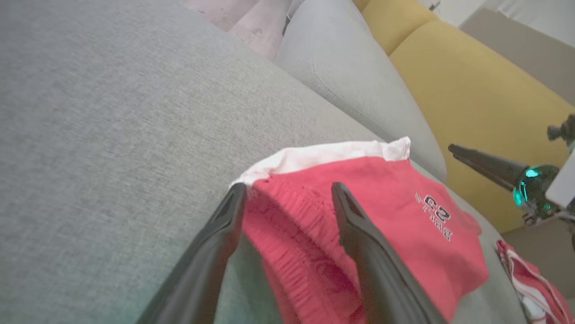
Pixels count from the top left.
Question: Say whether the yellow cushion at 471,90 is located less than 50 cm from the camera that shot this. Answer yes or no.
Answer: No

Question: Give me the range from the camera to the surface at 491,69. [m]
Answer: 0.769 m or so.

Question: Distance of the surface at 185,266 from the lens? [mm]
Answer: 63 mm from the camera.

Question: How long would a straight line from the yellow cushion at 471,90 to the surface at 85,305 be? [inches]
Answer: About 43.4 in.

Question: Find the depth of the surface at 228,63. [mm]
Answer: The camera is 220 mm from the surface at 228,63.

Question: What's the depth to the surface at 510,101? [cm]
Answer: Maybe 65.9 cm.

